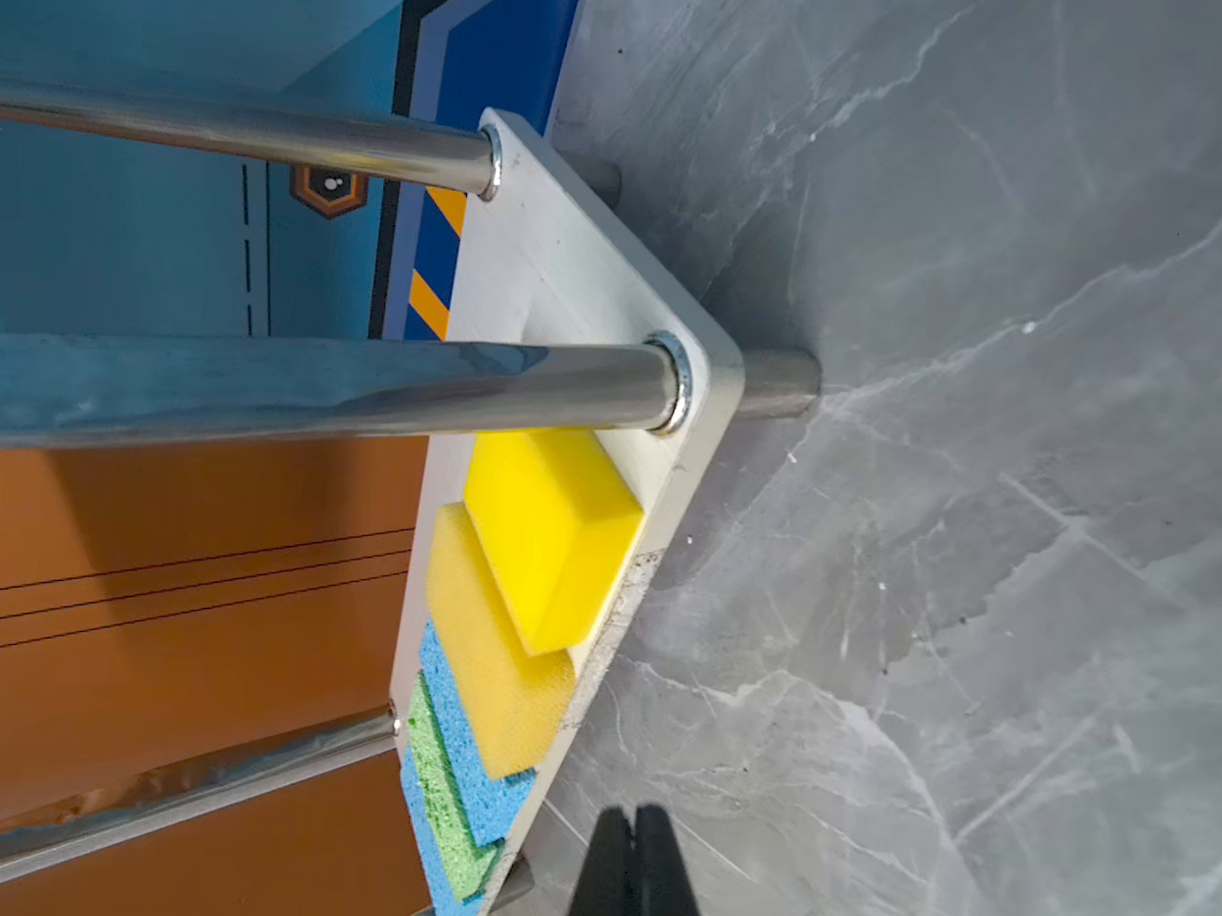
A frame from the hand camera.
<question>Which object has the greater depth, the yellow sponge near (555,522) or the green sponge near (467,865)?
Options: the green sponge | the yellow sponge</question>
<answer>the green sponge</answer>
